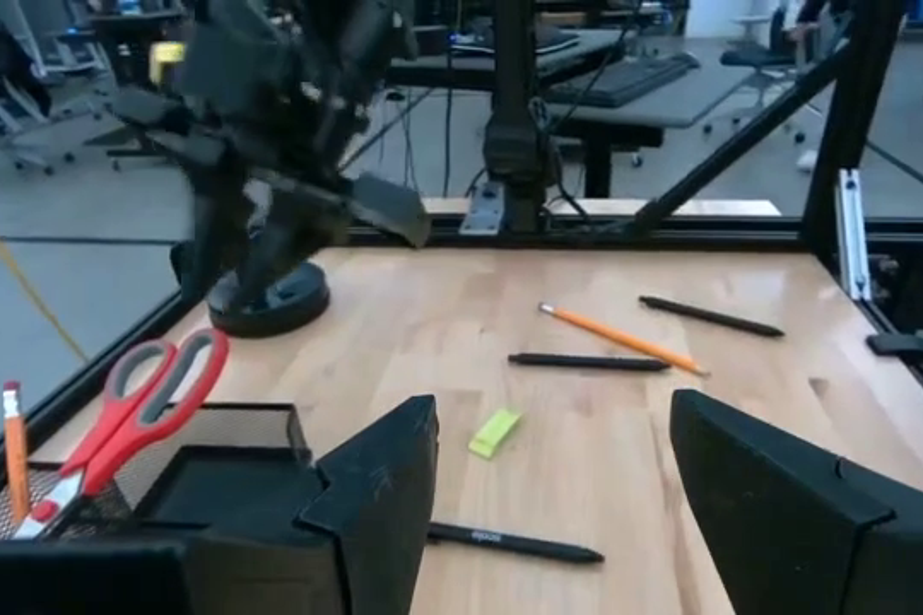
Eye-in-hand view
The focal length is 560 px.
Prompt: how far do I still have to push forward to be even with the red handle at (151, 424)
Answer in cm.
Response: 15.8

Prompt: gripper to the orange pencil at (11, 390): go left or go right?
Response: left

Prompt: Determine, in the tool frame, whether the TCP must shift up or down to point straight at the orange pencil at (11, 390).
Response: down

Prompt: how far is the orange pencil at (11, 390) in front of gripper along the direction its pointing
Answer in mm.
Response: 165

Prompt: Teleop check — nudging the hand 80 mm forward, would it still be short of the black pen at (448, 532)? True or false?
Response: true

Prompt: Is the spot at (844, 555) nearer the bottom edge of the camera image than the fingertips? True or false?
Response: true

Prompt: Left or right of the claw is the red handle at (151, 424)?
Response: left

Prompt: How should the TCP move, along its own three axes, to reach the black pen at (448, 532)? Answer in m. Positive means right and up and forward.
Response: [-0.044, -0.200, 0.191]

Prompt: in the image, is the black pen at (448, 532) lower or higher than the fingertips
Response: lower

